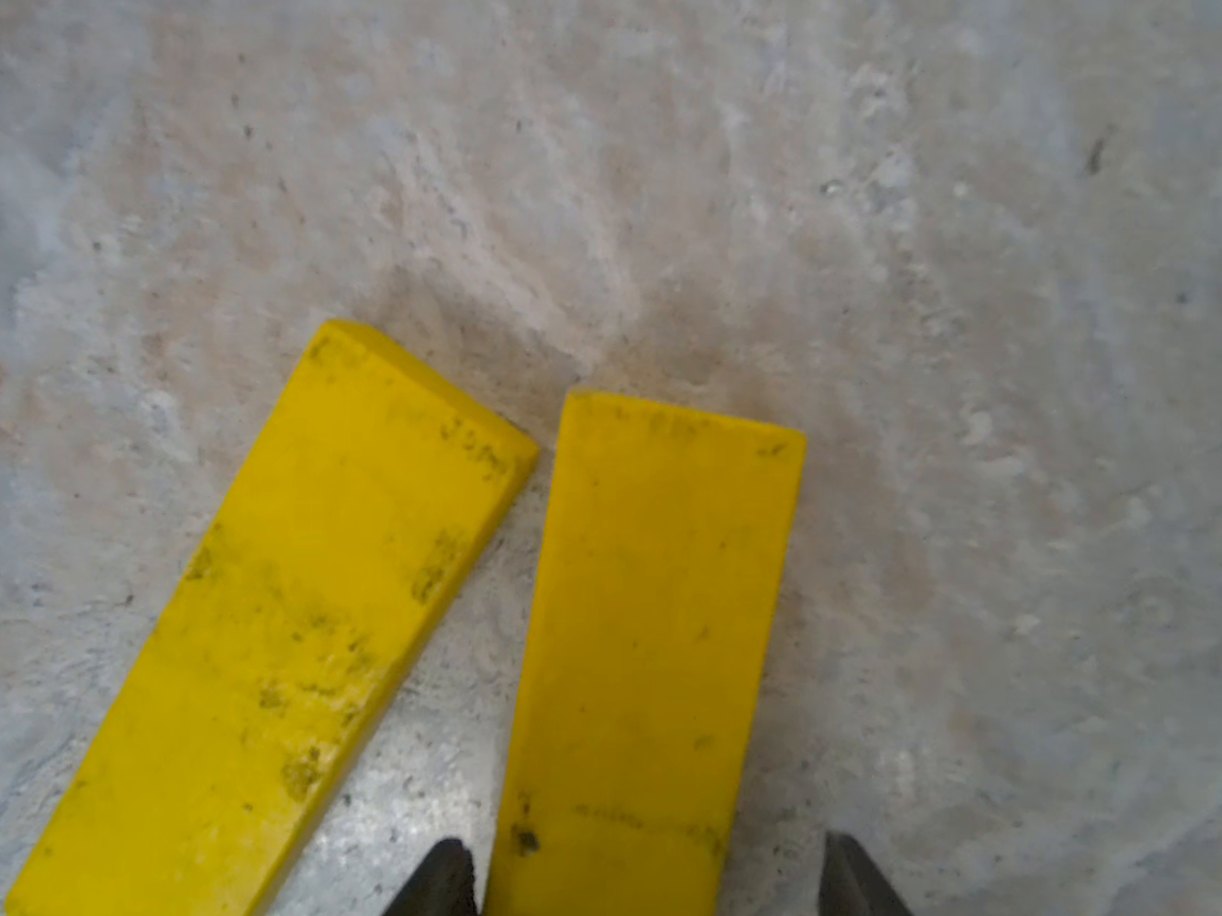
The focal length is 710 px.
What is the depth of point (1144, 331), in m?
0.097
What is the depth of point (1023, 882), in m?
0.106
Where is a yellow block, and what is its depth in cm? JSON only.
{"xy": [381, 479], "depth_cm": 9.0}
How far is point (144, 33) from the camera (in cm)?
10.0
